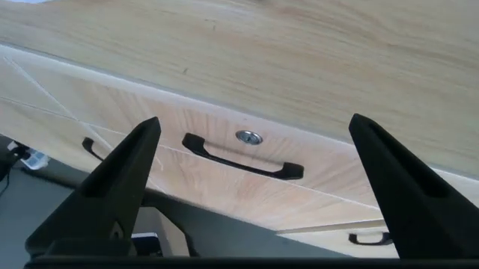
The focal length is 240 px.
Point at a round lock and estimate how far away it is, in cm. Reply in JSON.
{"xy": [248, 137], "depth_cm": 23.3}
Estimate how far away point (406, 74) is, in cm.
23.6
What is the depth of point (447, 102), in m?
0.232
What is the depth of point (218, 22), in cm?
22.2
